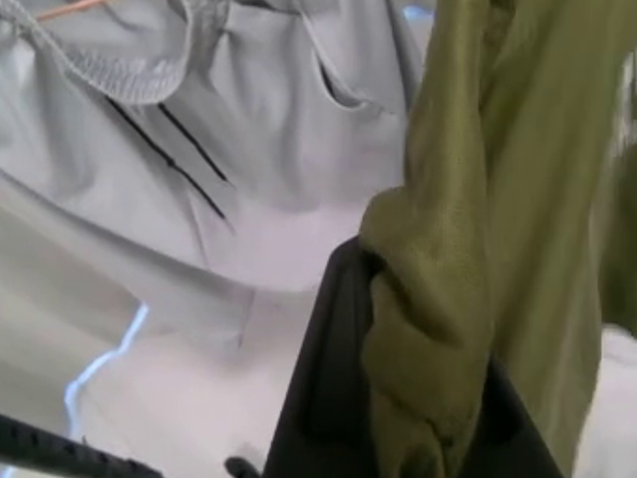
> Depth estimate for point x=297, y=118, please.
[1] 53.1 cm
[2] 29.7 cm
[1]
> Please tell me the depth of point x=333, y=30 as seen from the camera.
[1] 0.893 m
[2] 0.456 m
[2]
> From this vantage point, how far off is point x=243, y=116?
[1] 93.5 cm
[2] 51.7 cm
[2]
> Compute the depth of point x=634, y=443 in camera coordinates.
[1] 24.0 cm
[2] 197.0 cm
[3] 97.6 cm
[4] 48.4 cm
[3]
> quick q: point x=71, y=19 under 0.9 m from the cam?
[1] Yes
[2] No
[1]
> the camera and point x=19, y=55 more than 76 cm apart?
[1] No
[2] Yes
[1]
